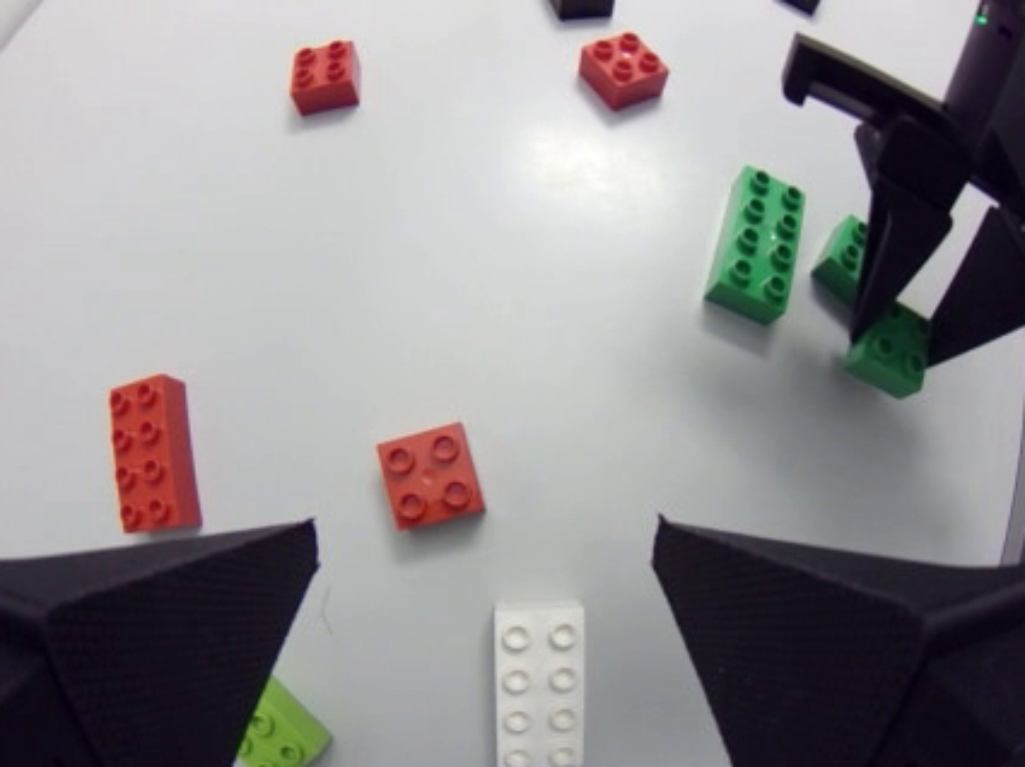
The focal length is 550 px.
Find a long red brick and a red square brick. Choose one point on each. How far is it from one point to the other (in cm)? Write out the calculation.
Long red brick: at (150, 452), depth ≈ 19.3 cm
Red square brick: at (428, 476), depth ≈ 18.6 cm
Gap across the image ≈ 11.6 cm
Depth gap = 19.3 - 18.6 = 0.7 cm
Straight-line distance = sqrt(gap across the image^2 + depth gap^2) = sqrt(11.6^2 + 0.7^2) = 11.6 cm
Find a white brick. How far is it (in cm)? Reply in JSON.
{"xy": [541, 686], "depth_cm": 17.0}
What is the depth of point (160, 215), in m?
0.237
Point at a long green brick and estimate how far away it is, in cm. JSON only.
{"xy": [760, 242], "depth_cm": 19.8}
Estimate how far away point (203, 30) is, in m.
0.266
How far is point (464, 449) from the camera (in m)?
0.187
